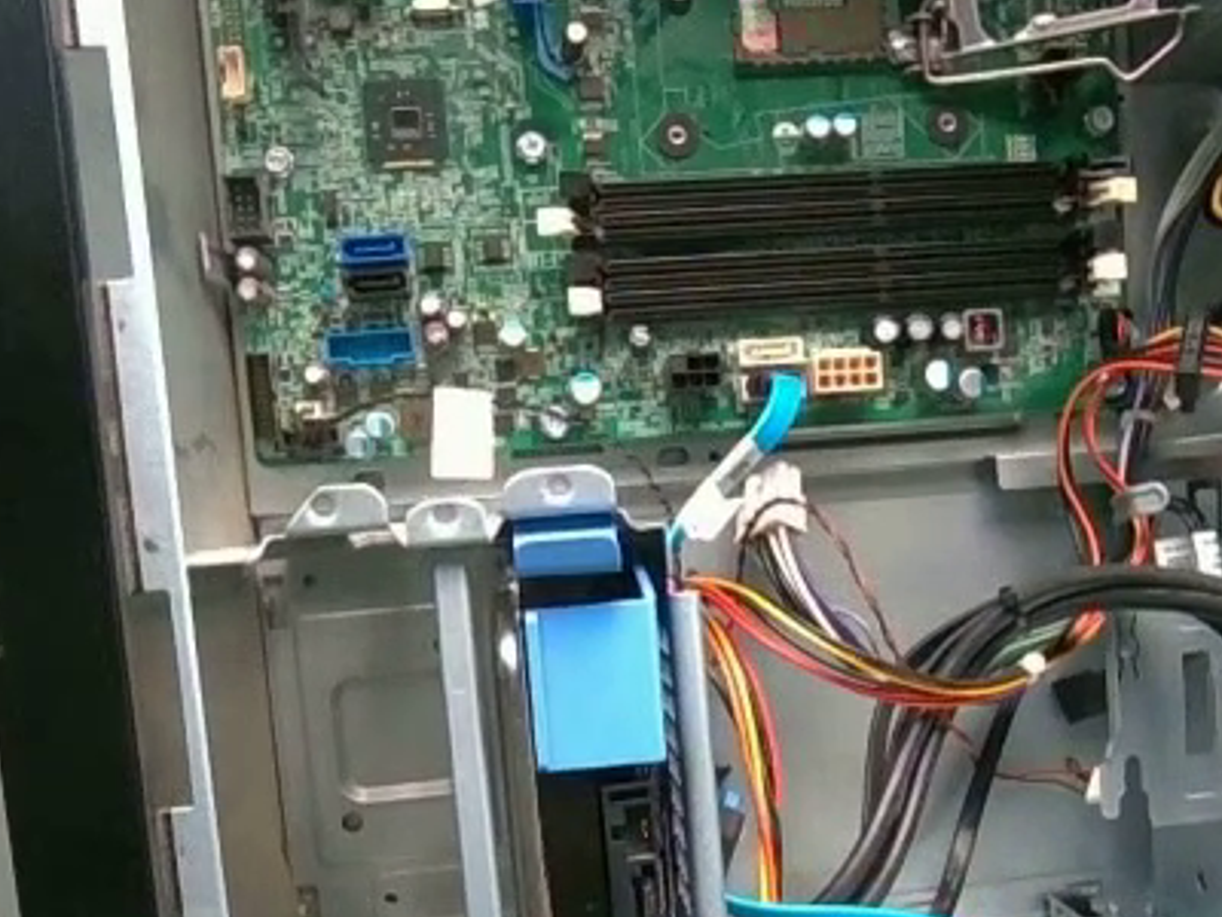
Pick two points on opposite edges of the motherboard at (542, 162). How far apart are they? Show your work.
True size ≈ 24.1 cm
Edge pixels: (221, 162), (1110, 162)
Size in pixels = 1110 − 221 = 889 px
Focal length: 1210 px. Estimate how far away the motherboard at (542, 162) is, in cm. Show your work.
Distance = focal length × true size ÷ size in pixels = 1210 × 24.1 ÷ 889 = 32.8 cm
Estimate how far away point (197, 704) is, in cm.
17.8
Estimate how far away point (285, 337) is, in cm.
32.2
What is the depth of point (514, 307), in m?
0.327
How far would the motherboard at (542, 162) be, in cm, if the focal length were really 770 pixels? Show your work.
Distance = focal length × true size ÷ size in pixels = 770 × 24.1 ÷ 889 = 20.9 cm
